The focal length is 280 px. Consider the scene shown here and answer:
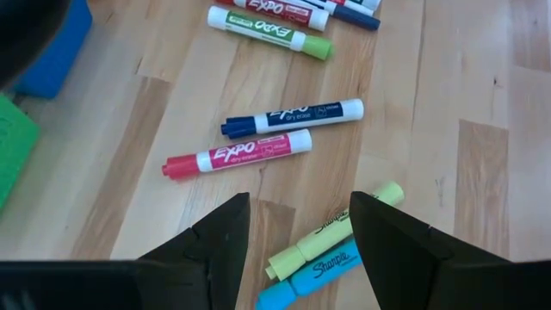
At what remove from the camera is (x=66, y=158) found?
9.09 inches

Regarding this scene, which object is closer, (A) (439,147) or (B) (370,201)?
(B) (370,201)

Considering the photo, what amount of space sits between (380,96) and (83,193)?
0.271m

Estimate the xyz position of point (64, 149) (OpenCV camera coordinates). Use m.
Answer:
(-0.180, -0.007, 0.233)

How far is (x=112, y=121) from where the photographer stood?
0.242 metres

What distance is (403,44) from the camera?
0.278 metres

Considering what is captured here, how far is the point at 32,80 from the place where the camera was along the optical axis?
0.212 m

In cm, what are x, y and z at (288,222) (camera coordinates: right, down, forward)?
(0.9, 5.2, 22.5)

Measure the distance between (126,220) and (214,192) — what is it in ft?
0.237

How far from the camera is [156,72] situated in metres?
0.257

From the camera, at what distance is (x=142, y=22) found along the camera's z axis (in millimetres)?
271

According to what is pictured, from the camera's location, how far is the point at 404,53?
27.5cm

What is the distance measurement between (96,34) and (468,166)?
0.366 meters

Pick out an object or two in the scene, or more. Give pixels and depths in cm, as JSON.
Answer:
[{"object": "blue marker", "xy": [293, 115], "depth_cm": 23.2}, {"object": "red marker", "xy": [239, 154], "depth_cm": 22.1}, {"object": "cyan marker", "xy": [307, 275], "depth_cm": 19.9}, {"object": "yellow marker", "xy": [335, 232], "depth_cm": 20.8}]

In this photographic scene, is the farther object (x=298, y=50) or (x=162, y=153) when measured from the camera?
(x=298, y=50)

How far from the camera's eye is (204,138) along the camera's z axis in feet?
0.791

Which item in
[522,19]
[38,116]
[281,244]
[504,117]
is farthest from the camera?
[522,19]

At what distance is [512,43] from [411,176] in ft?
0.621
